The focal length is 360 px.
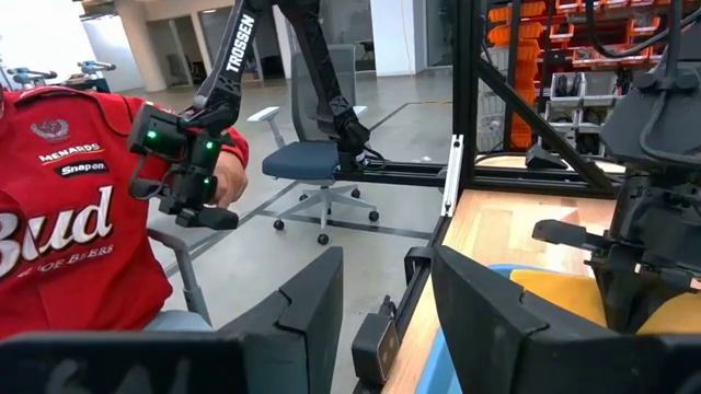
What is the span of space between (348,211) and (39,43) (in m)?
5.420

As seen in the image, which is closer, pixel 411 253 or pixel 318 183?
pixel 411 253

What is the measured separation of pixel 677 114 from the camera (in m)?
0.265

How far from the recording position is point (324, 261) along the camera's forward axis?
9.0cm

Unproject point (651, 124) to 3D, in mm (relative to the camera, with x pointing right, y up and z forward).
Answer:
(231, 58, 269)

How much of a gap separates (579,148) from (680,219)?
190.1cm

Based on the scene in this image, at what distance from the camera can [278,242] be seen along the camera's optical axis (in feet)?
6.973

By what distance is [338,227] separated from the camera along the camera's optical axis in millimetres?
2210

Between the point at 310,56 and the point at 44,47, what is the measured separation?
622.2 centimetres

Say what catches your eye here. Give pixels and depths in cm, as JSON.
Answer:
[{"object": "red shirt", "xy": [66, 220], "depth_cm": 50.2}]

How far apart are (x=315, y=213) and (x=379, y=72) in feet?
14.710

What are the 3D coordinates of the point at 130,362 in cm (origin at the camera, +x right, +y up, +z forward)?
(-2.2, -1.6, 3.4)

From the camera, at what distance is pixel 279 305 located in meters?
0.065

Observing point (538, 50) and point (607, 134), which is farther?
point (538, 50)

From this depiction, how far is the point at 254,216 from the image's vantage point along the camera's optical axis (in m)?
2.488

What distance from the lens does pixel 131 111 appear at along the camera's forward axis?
0.596 metres

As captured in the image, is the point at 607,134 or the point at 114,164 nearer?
the point at 607,134

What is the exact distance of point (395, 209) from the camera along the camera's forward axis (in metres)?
2.311
